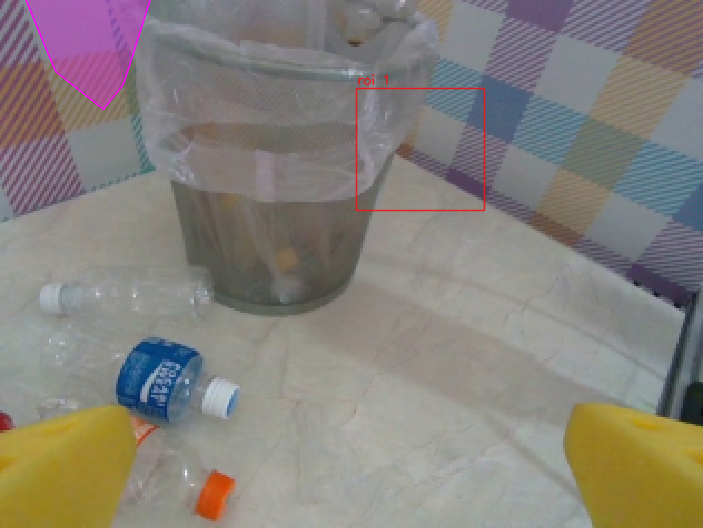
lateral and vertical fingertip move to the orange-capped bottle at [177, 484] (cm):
left: 12.1 / down: 20.5
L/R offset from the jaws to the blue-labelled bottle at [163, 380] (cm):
left: 14.6
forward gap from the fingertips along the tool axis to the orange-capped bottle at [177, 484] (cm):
14.0
